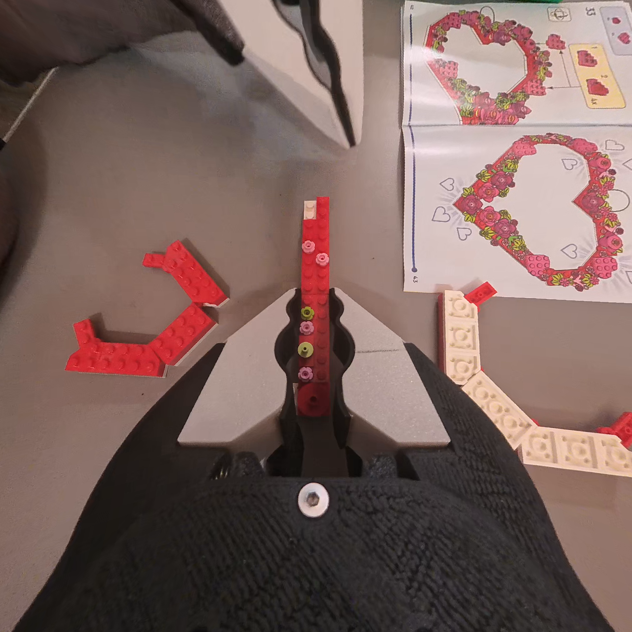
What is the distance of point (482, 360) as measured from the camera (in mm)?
140

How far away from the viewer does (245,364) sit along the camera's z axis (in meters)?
0.086

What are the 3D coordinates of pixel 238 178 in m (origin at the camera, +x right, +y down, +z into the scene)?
(-0.053, -0.095, 0.183)

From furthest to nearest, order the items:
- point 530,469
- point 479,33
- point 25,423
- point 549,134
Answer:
1. point 479,33
2. point 549,134
3. point 25,423
4. point 530,469

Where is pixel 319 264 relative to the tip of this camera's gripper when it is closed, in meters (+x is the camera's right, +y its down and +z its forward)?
(0.002, -0.016, -0.002)

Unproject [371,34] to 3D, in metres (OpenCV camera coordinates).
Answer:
(0.045, -0.229, 0.215)

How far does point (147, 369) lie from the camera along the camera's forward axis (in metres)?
0.137

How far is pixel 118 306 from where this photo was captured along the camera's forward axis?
0.528 feet

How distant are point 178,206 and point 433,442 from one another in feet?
0.645

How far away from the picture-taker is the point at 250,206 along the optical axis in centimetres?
17.6

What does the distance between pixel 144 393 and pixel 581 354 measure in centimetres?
23.3

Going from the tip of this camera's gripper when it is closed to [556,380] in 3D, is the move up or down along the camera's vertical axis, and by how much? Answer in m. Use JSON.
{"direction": "down", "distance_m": 0.046}

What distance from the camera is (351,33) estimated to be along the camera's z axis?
0.391ft

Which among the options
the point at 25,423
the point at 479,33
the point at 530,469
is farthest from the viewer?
the point at 479,33

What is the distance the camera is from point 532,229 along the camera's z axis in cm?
15.7

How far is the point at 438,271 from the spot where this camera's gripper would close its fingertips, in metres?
0.073

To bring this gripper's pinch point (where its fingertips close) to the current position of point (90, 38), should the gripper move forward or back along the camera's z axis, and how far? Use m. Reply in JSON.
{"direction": "forward", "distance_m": 0.057}

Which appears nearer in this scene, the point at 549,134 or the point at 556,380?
the point at 556,380

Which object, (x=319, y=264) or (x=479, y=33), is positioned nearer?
(x=319, y=264)

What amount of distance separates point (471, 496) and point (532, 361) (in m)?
0.118

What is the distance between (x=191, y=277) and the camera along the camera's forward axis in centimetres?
15.3

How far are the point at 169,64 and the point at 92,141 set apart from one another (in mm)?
92

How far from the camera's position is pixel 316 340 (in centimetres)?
14.0

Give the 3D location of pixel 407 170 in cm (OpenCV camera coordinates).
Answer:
(5.9, -9.4, 17.1)

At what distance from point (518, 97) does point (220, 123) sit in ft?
0.697

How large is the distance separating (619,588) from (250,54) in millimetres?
278

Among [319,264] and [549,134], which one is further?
[549,134]
